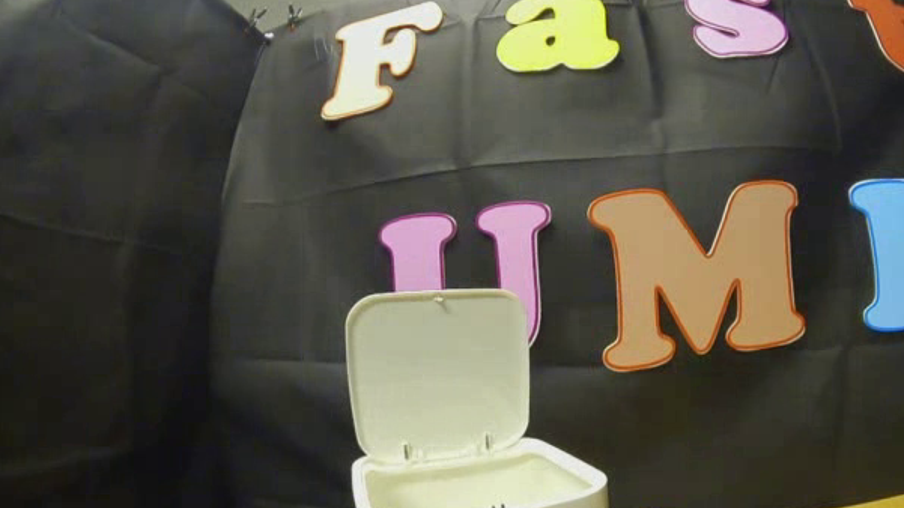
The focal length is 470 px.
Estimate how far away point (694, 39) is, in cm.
68.5
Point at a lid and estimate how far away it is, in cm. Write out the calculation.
Position in the image: (435, 340)
Opposite edges: (348, 379), (529, 371)
Size in the image = √((529 − 348)² + (379 − 371)²) = 181 px
True size ≈ 18.9 cm
Depth = focal length × true size / size in the image = 470 × 18.9 / 181 = 49.1 cm
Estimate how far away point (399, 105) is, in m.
0.828
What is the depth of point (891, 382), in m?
0.595
